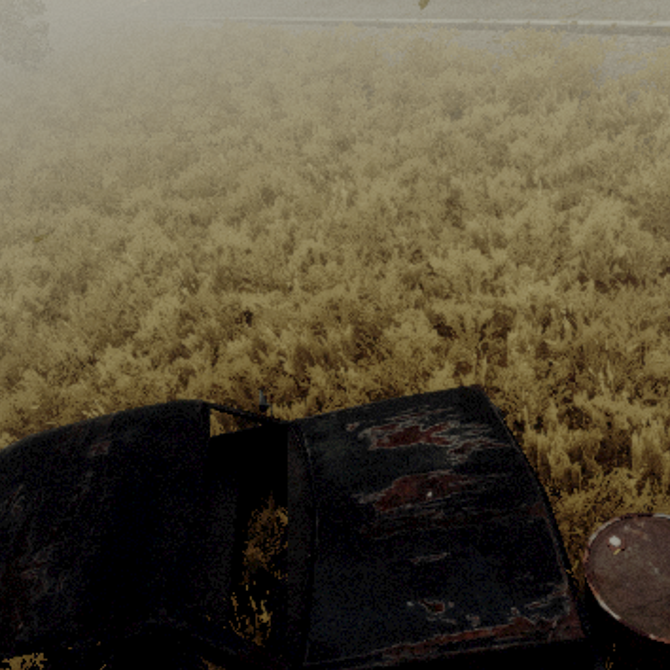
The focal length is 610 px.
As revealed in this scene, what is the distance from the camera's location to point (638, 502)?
3475 millimetres

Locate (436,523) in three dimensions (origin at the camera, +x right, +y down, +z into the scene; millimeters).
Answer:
(472, 886, 2937)

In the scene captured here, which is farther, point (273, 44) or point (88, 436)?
point (273, 44)

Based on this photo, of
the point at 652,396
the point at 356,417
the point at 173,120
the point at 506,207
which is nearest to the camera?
the point at 356,417

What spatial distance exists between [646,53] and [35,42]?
27972mm

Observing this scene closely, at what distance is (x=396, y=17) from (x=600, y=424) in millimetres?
15454

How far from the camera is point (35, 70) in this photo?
2817cm

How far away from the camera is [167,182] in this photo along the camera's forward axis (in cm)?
980

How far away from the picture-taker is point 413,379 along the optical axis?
185 inches

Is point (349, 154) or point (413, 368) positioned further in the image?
point (349, 154)

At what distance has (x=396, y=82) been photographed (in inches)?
432

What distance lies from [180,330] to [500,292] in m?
3.21

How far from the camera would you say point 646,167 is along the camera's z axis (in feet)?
20.2

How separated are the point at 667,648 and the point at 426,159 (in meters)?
6.18

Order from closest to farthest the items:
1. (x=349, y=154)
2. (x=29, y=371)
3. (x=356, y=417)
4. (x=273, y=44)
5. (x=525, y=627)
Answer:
1. (x=525, y=627)
2. (x=356, y=417)
3. (x=29, y=371)
4. (x=349, y=154)
5. (x=273, y=44)

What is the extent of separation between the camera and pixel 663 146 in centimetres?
671

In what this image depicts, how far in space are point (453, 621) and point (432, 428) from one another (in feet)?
3.56

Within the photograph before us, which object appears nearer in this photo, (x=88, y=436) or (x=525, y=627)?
(x=525, y=627)

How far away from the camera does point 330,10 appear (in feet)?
66.8

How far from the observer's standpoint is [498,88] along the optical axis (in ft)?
30.3

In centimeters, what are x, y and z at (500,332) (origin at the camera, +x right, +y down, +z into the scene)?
(144, -4, 540)

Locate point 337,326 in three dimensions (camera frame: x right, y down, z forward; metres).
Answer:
(0.01, -0.09, 5.63)

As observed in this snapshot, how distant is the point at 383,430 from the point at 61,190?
992 centimetres
